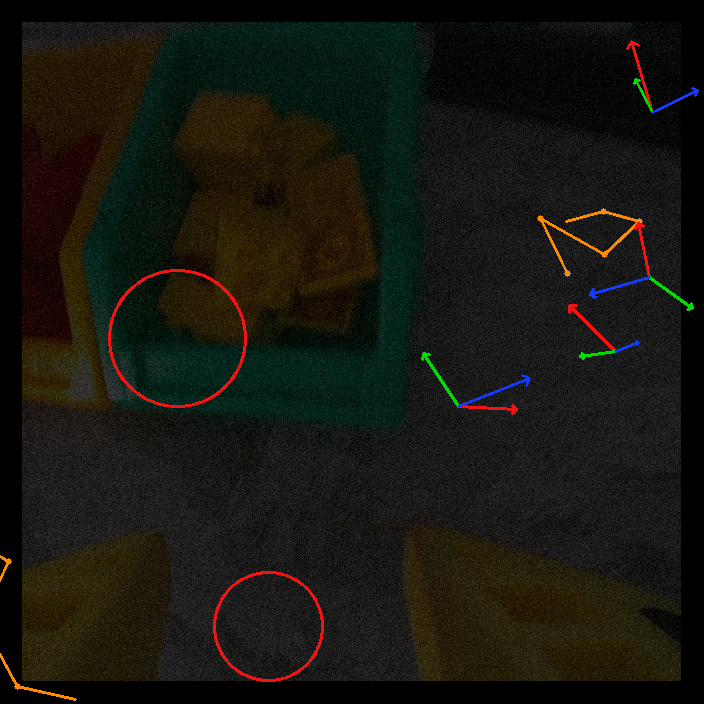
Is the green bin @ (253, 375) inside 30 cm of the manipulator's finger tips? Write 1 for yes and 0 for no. 1
